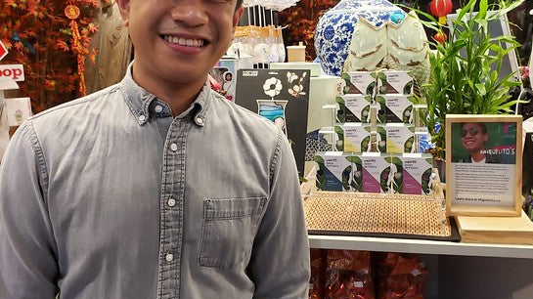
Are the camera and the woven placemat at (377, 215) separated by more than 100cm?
yes
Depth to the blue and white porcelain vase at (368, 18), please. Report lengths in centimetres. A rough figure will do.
179cm
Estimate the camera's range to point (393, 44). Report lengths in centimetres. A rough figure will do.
162cm
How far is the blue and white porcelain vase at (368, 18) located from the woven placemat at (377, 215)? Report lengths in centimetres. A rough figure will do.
62cm
